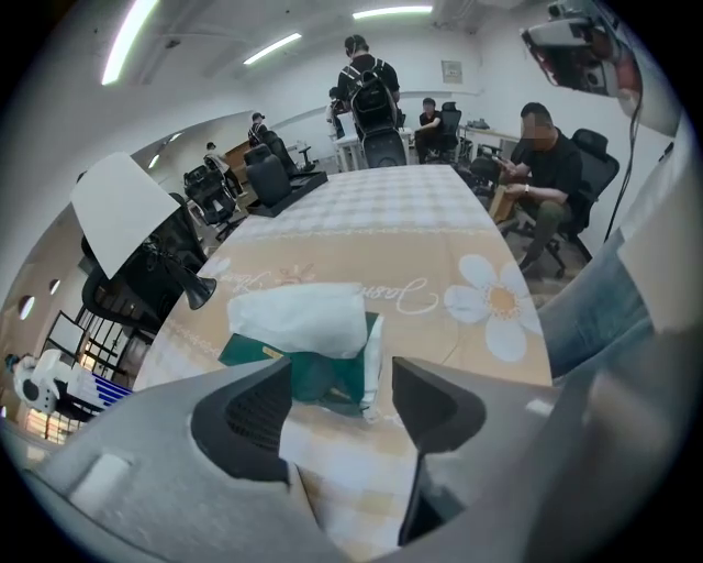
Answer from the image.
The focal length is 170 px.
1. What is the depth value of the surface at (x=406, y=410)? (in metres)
0.069
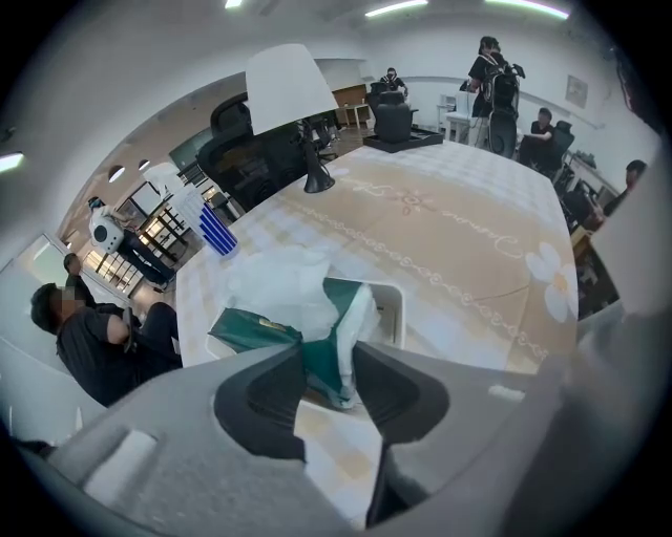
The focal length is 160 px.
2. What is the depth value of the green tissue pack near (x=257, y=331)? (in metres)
0.107
